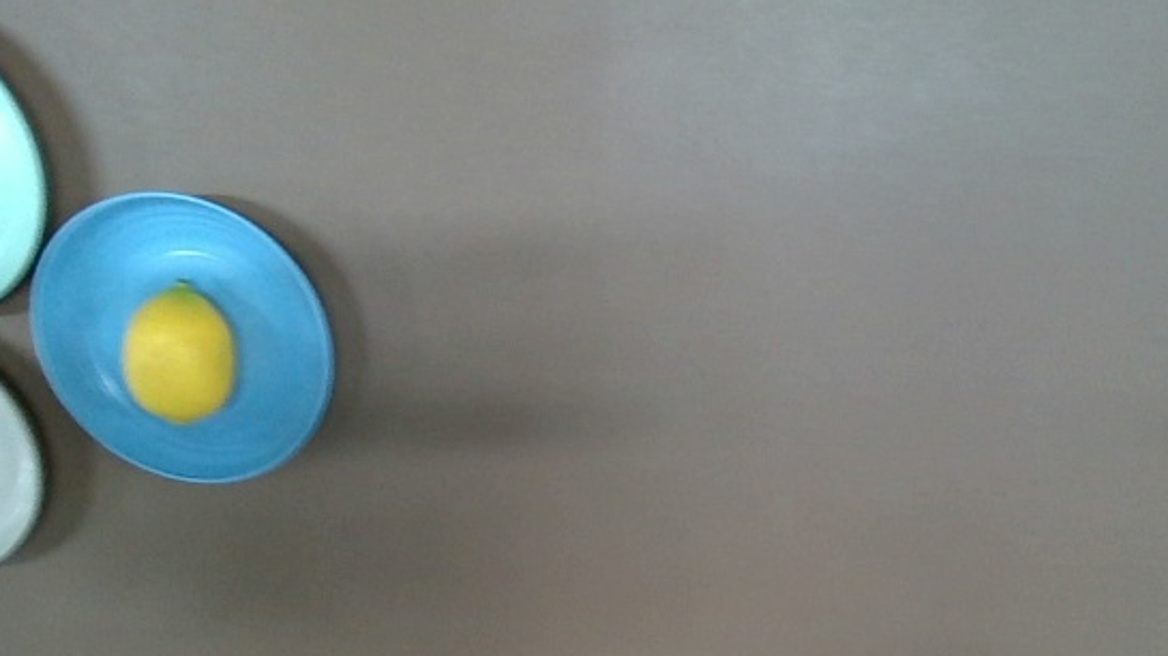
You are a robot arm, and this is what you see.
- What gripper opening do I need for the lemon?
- About 0.068 meters.
